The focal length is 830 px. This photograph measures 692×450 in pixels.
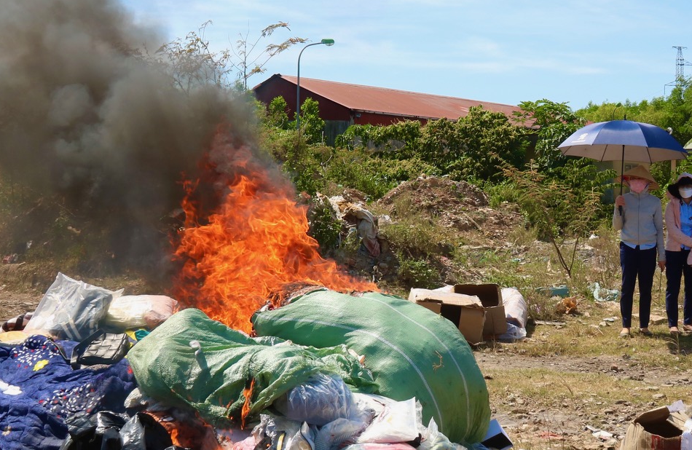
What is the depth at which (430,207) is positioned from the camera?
1716 cm

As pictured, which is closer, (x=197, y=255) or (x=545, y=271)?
(x=197, y=255)

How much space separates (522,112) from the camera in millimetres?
23686

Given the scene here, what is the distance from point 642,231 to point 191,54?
17.8 feet

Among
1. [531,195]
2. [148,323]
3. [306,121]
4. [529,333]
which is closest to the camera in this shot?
[148,323]

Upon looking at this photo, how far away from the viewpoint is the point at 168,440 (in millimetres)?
3553

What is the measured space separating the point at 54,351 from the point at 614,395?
4043 millimetres

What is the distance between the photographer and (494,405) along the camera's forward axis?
6.11 m

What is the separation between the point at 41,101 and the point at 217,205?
2544mm

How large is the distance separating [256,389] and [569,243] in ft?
41.7

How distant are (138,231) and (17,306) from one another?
1541 mm

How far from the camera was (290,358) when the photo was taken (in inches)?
152

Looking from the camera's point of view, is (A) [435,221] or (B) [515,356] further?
(A) [435,221]

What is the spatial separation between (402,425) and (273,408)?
0.60 meters

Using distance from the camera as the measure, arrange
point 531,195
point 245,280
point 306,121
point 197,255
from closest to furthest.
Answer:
1. point 245,280
2. point 197,255
3. point 531,195
4. point 306,121

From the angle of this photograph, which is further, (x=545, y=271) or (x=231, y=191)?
(x=545, y=271)

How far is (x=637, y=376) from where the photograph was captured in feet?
22.8

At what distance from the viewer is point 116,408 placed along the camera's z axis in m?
4.08

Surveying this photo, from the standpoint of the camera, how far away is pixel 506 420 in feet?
18.7

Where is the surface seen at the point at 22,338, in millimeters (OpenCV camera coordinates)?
(-1894, 665, 4866)

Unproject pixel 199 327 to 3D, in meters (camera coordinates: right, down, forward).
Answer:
(-0.75, 0.53, 4.26)

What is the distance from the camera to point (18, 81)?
917cm

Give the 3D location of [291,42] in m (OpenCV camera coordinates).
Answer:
(-0.68, -2.25, 10.36)
